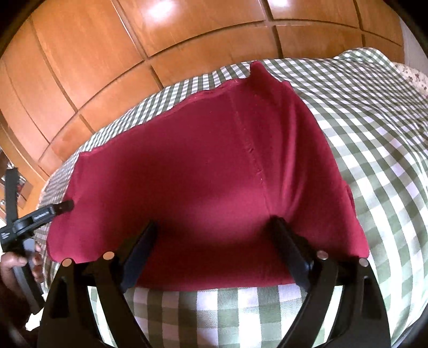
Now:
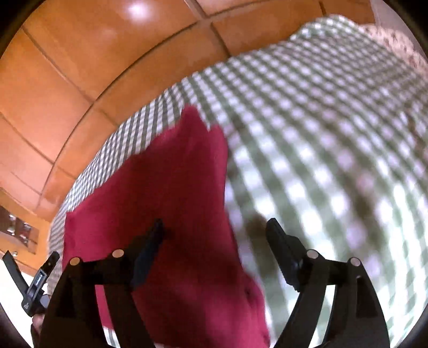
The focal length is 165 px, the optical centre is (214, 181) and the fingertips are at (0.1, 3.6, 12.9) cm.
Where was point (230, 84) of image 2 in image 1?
[288, 75]
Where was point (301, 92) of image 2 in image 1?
[345, 93]
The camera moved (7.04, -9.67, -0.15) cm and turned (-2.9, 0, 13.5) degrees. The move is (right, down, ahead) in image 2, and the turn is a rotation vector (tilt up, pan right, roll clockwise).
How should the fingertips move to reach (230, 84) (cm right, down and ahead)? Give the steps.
Match in image 1: (288, 75)
Lens distortion: too large to triangulate
Depth by eye ~ 26.1 cm
Right of the camera ~ 2.8 cm
Down from the camera ~ -17.5 cm
Offset = (right, down, depth) - fingertips = (2.8, -17.5, 26.1) - (0.1, 3.6, 12.9) = (2.7, -21.1, 13.2) cm
Between the fingers? no
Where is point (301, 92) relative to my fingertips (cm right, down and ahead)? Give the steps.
Match in image 1: (345, 93)
Lens distortion: too large to triangulate
Depth by eye ~ 19.0 cm
Right of the camera ~ 12.6 cm
Down from the camera ~ -13.0 cm
Offset = (right, down, depth) - fingertips = (12.6, -13.0, 19.0) - (0.1, 3.6, 12.9) = (12.5, -16.6, 6.1) cm
Between the fingers? no
